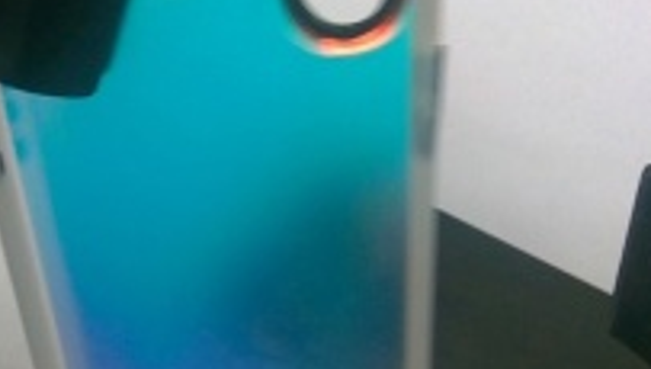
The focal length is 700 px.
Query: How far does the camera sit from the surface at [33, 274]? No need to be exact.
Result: 4 inches
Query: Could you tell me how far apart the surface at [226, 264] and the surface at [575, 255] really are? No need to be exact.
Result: 7 inches
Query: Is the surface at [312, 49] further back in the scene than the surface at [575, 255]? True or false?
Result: False
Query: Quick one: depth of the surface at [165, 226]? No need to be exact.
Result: 4 inches
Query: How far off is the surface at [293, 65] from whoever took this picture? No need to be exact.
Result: 4 inches
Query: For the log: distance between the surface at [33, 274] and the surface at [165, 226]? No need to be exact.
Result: 1 inch
